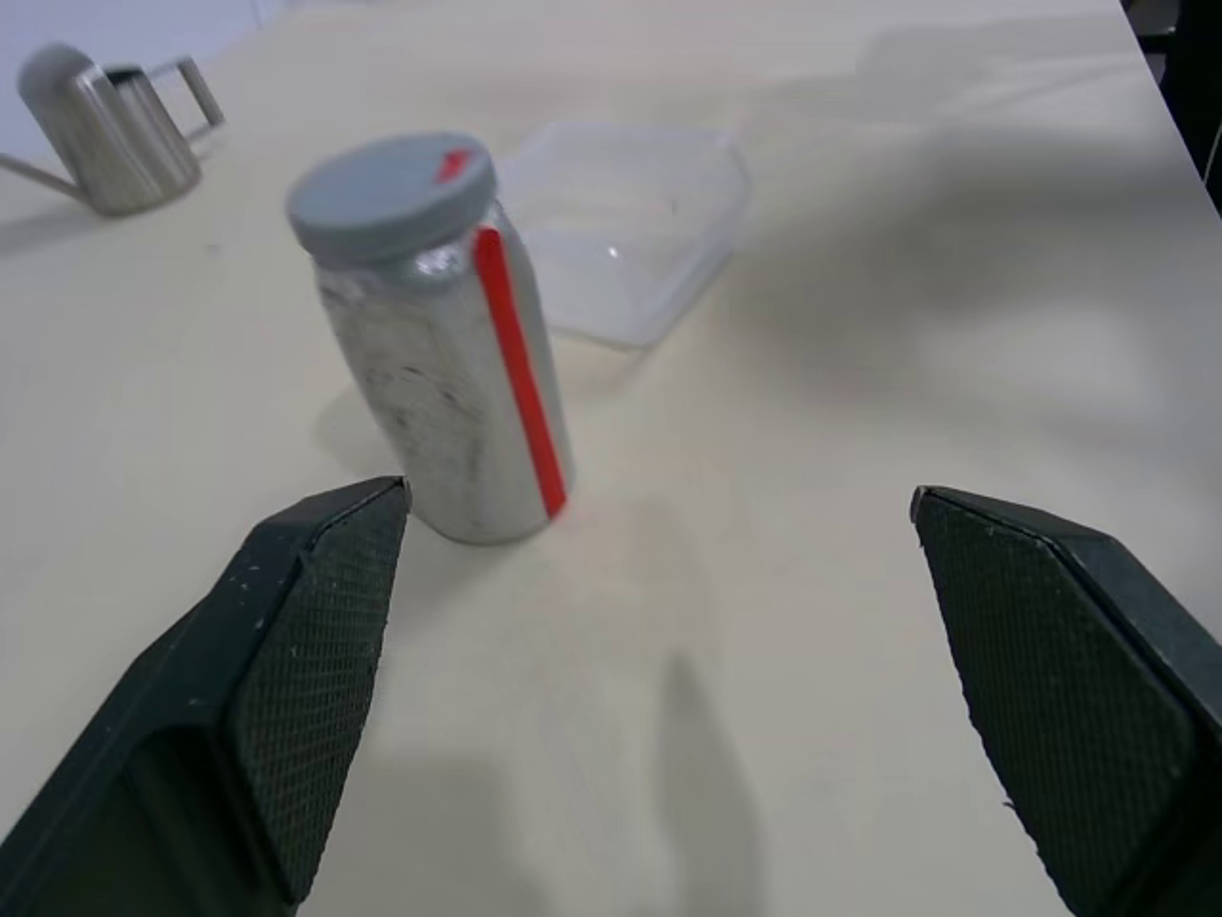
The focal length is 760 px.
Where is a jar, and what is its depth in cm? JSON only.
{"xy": [459, 356], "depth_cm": 19.6}
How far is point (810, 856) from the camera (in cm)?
15.9
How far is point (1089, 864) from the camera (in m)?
0.07
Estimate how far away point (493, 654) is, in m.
0.21
